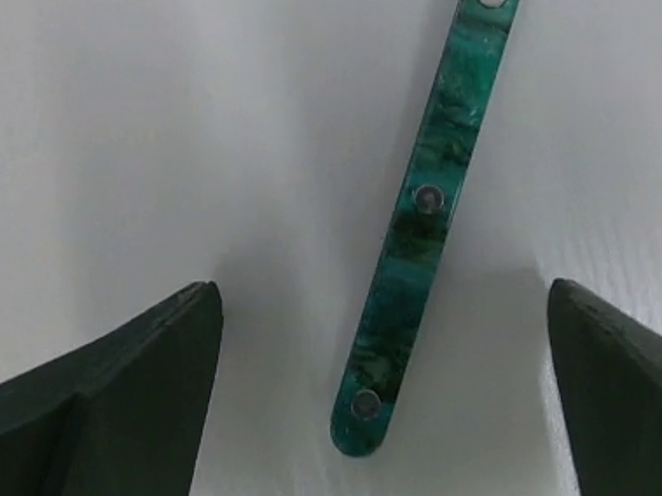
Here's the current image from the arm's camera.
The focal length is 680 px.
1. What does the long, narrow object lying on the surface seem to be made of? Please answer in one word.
Plastic
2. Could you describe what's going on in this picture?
A slim, dark green piece with a marbled look and round rivet-like spots lies at a slant on a plain pale grey surface, running out of view at the top. Two dark gripper fingers reach in from the lower left and right, one on each side of it. Nothing else is on the surface.
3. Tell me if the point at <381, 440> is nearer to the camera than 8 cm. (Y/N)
N
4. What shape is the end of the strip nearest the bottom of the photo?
Smoothly rounded
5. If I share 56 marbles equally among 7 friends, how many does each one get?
8 marbles each
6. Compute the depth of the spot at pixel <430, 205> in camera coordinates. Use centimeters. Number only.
14.1
